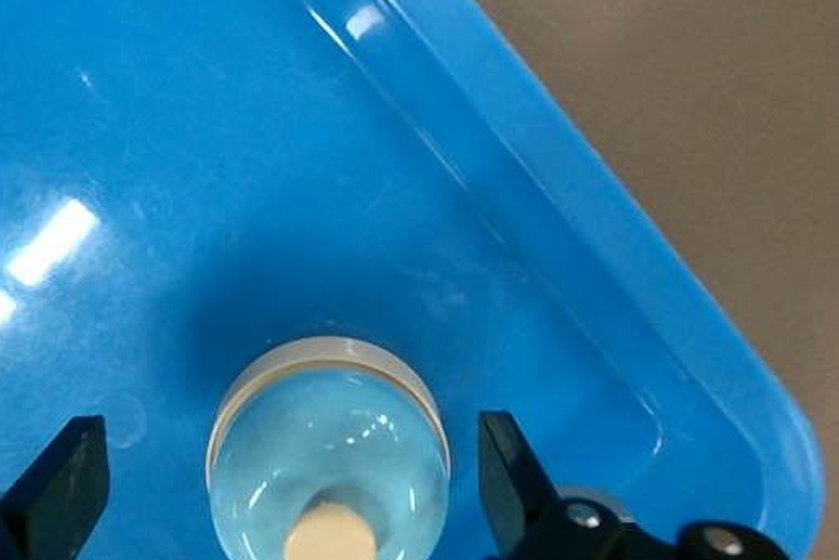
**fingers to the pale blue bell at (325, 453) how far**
Distance is 21 millimeters.

